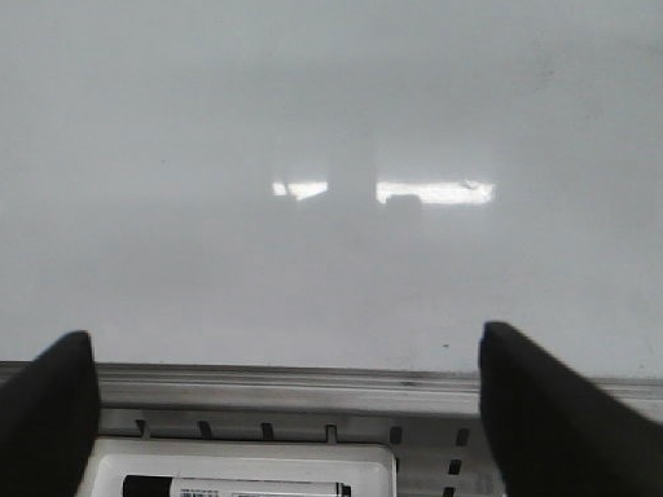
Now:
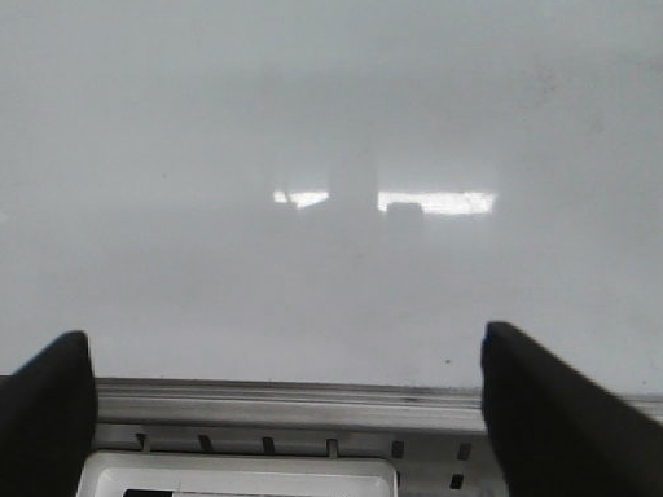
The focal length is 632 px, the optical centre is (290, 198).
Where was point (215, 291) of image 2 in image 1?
[214, 277]
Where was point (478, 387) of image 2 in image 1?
[476, 375]
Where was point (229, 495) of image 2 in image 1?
[229, 480]
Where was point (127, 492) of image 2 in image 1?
[127, 478]
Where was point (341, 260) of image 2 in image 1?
[339, 245]
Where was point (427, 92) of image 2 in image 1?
[426, 76]
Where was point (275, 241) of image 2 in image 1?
[273, 226]
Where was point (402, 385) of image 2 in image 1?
[400, 369]
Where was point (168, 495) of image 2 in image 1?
[168, 480]
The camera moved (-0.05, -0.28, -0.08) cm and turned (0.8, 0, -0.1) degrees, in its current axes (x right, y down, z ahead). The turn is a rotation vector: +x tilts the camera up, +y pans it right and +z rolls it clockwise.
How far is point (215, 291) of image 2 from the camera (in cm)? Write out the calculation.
Same point in image 1: (214, 277)
Lens distortion: small
With the camera's turn undone = (214, 277) rotated by (-0.8, 0, 0.1) degrees = (214, 286)
Shift in y = 286 − 291 = -5 px, too small to triangulate
Estimated depth ≈ 27.9 cm
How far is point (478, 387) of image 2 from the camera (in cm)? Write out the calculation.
Same point in image 1: (476, 375)
Lens distortion: small
With the camera's turn undone = (476, 375) rotated by (-0.8, 0, 0.1) degrees = (476, 385)
Shift in x = 476 − 478 = -2 px, too small to triangulate
Estimated depth ≈ 27.0 cm
